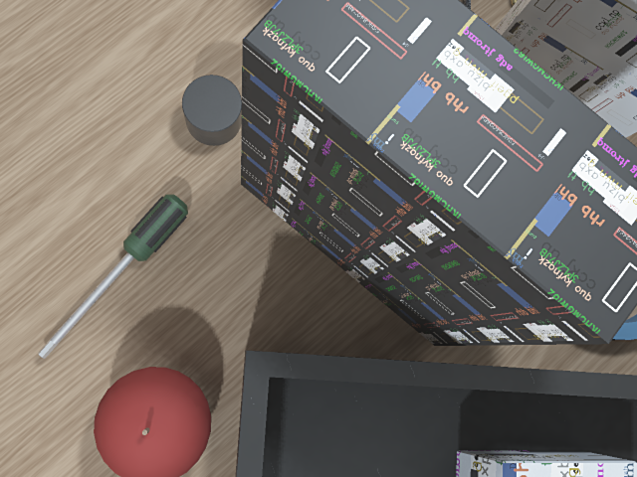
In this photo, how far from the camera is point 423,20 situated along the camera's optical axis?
0.247 m

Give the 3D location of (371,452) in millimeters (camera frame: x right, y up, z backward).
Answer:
(31, -123, -437)

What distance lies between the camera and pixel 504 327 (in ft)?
1.012

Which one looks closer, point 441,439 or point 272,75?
point 272,75

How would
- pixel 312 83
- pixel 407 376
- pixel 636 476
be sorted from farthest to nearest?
pixel 636 476 → pixel 407 376 → pixel 312 83

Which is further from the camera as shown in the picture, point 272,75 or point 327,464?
point 327,464

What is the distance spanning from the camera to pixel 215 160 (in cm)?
45.4

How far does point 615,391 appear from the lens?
1.255 ft

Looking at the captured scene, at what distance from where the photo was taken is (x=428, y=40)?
0.246 metres

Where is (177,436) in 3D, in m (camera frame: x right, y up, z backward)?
(-0.070, -0.099, -0.379)

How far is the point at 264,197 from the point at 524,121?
0.702ft

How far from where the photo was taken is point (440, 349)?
452mm

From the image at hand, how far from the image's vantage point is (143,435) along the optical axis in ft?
1.227

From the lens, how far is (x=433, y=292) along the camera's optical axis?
1.125 ft

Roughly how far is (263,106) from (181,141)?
0.179m

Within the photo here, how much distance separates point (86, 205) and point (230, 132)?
3.72 inches

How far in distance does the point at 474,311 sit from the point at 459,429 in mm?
148

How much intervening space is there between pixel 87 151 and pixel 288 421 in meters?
0.197

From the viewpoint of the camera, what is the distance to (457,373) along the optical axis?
376 millimetres

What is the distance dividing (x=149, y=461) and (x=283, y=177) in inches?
6.12

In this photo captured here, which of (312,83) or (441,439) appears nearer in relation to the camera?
(312,83)

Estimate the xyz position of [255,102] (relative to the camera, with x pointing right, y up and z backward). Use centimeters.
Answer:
(-2.4, 5.2, -28.9)

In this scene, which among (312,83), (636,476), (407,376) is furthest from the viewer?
(636,476)
